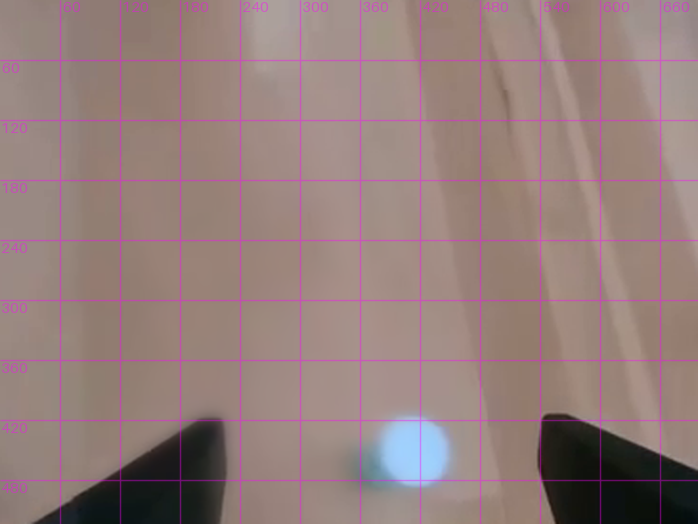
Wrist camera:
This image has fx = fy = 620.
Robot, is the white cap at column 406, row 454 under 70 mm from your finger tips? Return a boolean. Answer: false
